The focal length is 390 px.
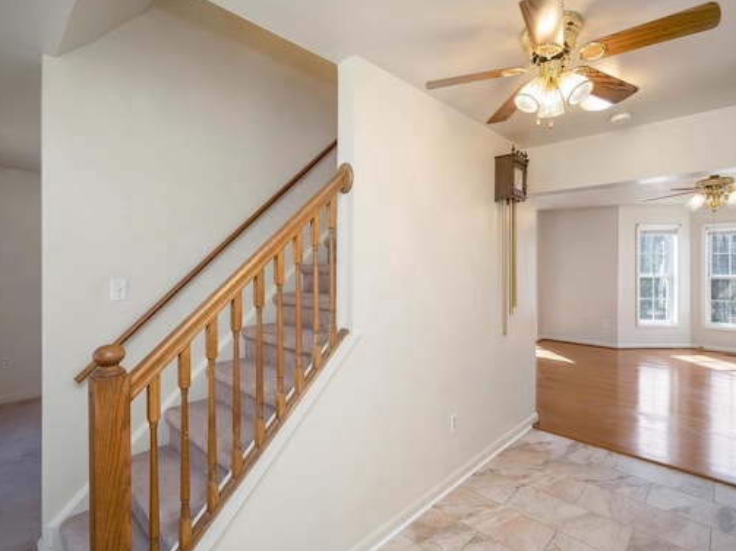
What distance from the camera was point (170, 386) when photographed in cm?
242

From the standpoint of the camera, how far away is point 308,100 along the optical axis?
3.20 metres

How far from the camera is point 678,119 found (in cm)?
269

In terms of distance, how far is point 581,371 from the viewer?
17.8 ft

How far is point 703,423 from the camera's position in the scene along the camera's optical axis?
11.8 ft

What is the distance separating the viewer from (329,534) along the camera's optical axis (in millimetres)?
1794

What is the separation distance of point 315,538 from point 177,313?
153 centimetres

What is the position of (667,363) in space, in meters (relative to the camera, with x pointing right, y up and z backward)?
(4.54, -1.33, -5.85)

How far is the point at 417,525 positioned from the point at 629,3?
107 inches

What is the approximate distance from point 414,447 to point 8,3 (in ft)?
9.66

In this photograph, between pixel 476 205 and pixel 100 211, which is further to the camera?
pixel 476 205

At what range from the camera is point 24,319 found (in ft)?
14.7

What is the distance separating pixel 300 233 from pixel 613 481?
272 cm

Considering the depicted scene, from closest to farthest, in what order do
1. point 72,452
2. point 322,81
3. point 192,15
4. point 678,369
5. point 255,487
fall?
point 255,487, point 72,452, point 192,15, point 322,81, point 678,369

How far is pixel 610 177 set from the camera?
2.95 meters

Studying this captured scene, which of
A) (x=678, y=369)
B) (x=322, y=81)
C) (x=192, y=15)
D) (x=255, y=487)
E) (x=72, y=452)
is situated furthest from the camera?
(x=678, y=369)

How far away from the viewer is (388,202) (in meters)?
2.10

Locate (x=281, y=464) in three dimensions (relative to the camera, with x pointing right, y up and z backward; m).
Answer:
(-0.36, -0.79, -1.60)

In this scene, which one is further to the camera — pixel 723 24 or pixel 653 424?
pixel 653 424

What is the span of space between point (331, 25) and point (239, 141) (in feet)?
4.17

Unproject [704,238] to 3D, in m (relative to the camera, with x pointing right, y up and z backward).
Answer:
(5.82, 0.63, -6.73)

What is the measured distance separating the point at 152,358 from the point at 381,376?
45.4 inches
